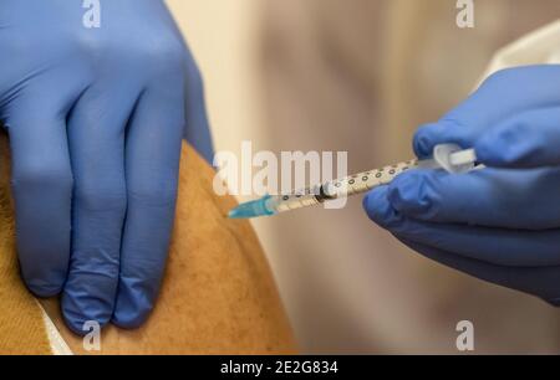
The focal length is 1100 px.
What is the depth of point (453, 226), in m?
0.40
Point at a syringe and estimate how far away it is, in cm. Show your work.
Pixel: (356, 184)
Opposite edges: (229, 216), (473, 154)
Apparent size = √((473 − 229)² + (216 − 154)²) = 252 px
Actual size ≈ 9.2 cm
Depth = focal length × actual size / apparent size = 1100 × 9.2 / 252 = 40.2 cm
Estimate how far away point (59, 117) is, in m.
0.40
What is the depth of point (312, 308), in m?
0.58
